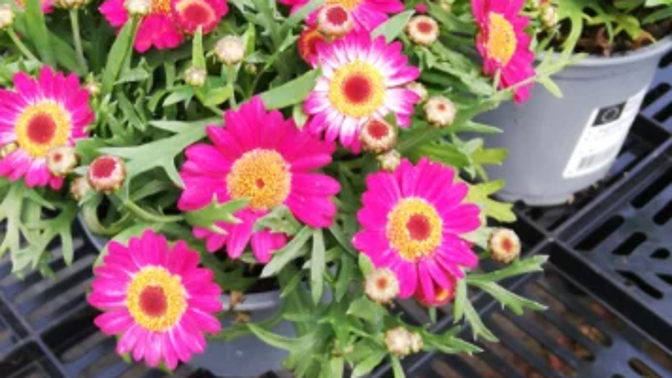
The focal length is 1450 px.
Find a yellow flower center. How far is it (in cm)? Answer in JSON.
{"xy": [261, 178], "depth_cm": 61.0}
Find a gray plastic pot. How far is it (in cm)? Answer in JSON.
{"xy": [242, 346], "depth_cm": 70.7}
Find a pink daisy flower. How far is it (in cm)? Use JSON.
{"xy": [259, 178], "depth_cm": 61.0}
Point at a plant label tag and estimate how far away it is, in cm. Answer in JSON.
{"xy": [603, 137], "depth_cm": 78.7}
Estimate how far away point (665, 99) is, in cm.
87.4
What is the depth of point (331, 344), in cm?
63.6
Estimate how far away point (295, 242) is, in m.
0.622
